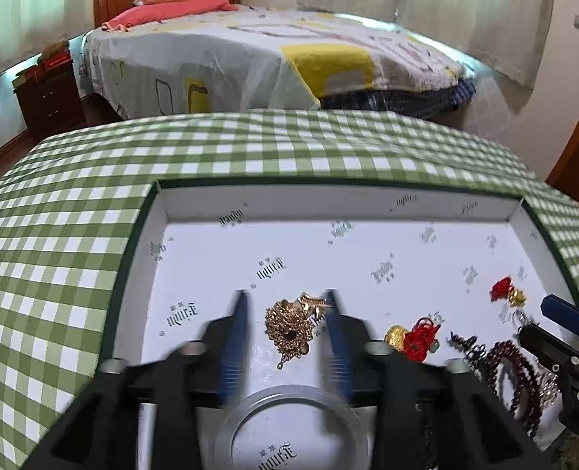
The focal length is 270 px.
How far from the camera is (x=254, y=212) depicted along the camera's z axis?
180 millimetres

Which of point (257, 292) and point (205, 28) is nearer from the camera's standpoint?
point (257, 292)

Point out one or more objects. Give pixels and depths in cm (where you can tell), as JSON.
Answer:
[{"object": "bed", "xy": [265, 52], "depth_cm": 31.8}, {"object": "white shallow box", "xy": [330, 202], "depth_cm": 18.0}, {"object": "clear bangle", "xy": [293, 442]}]

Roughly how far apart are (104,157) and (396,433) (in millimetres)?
307

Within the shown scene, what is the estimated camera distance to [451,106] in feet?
3.445

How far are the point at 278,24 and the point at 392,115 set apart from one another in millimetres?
471

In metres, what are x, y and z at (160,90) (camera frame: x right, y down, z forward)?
(-0.336, -0.375, 0.564)

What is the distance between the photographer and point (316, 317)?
0.142 meters

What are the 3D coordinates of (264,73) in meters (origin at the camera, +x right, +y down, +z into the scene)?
(-0.035, -0.232, 0.334)

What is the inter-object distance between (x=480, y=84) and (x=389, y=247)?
5.287 feet

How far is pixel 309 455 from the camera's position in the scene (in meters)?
0.093

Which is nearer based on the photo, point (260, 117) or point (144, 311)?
point (144, 311)

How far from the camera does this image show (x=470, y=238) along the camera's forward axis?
193 millimetres

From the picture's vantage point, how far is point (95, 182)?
7.86 inches

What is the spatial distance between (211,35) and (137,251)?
44.7cm

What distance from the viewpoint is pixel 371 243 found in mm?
180

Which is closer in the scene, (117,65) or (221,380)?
(221,380)

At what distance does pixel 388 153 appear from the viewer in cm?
24.1
